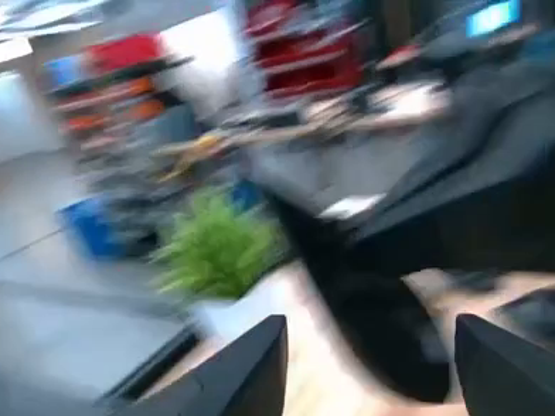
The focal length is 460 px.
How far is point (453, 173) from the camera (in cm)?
14.5
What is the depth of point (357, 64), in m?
4.419
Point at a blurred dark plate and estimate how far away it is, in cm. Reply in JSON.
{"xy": [390, 340], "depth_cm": 15.1}
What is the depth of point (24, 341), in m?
2.570
